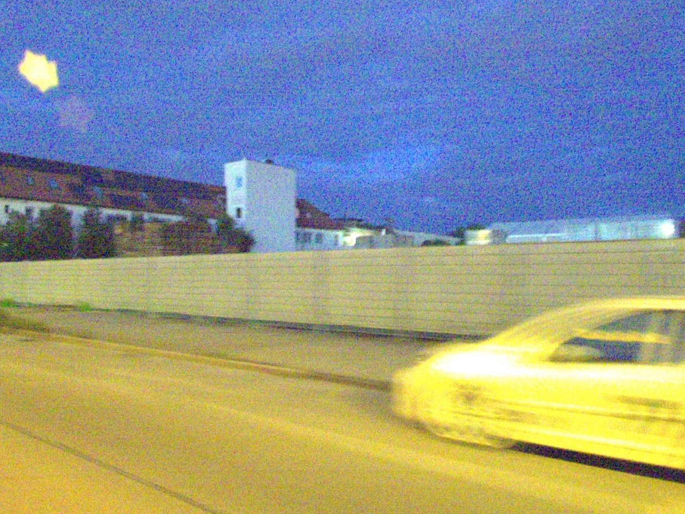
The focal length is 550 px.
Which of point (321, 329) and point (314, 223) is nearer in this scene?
point (321, 329)

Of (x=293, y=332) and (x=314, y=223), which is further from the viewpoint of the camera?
(x=314, y=223)

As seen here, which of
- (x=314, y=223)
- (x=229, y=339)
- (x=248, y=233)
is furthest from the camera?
(x=314, y=223)

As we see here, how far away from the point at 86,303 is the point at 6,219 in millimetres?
25496

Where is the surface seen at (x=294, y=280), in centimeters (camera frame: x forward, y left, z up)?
(1490, 131, -63)

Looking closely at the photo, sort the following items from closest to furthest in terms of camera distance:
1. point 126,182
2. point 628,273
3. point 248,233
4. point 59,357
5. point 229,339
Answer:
point 628,273
point 59,357
point 229,339
point 126,182
point 248,233

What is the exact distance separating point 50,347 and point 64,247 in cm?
3449

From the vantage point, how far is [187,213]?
5780cm

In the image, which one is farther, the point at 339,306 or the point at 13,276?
the point at 13,276

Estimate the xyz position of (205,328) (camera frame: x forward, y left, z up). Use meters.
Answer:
(15.79, 4.00, -2.02)

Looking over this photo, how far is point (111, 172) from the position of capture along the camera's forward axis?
5499 centimetres

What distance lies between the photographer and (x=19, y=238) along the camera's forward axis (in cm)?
4110

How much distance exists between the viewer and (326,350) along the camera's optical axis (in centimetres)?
1124

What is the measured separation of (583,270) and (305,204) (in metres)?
69.3

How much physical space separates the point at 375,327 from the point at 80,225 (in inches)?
1674

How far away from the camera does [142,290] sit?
1918cm

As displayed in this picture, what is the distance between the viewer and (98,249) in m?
46.7

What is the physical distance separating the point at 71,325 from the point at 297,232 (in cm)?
5478

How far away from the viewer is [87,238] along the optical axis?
149 ft

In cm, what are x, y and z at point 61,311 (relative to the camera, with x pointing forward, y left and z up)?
(2251, 1185, -224)

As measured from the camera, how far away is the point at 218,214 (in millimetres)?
61823

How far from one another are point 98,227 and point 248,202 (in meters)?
17.8

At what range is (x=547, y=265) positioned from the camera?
36.3 feet
